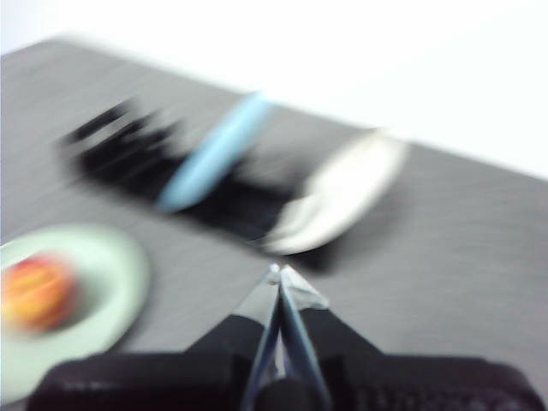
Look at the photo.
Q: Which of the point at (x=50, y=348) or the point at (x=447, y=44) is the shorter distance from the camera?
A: the point at (x=50, y=348)
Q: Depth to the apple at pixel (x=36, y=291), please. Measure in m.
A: 0.368 metres
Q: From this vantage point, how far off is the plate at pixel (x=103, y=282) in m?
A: 0.455 metres
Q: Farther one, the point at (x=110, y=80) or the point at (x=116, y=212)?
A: the point at (x=110, y=80)
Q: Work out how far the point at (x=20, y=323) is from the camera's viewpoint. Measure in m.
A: 0.363 metres
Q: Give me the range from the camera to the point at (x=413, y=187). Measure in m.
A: 0.649 metres
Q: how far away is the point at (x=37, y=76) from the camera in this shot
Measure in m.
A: 0.785 metres
